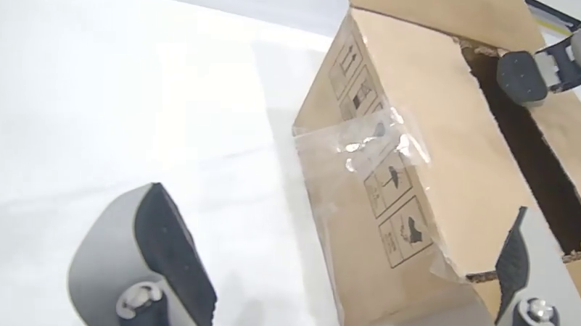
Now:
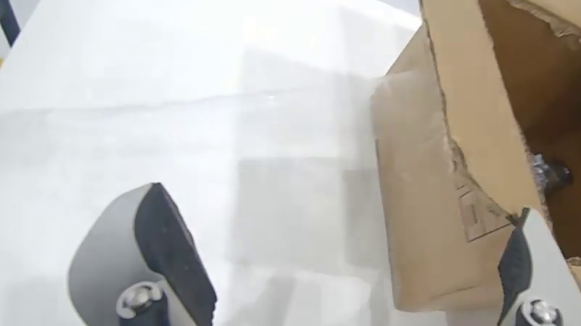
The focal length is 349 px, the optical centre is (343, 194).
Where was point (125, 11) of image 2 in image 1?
[25, 83]
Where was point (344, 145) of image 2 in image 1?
[274, 183]
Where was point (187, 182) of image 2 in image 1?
hidden
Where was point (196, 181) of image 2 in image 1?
hidden
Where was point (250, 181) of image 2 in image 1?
hidden
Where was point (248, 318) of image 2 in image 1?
out of view
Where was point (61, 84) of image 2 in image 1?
out of view
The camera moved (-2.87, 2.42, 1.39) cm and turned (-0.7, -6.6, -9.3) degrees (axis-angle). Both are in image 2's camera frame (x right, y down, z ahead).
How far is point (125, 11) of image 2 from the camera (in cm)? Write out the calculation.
Match in image 1: (25, 83)
Lens distortion: too large to triangulate
Depth ≈ 31.8 cm
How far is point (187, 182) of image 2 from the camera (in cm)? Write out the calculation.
Match in image 1: hidden, so can't triangulate
Depth ≈ 27.8 cm
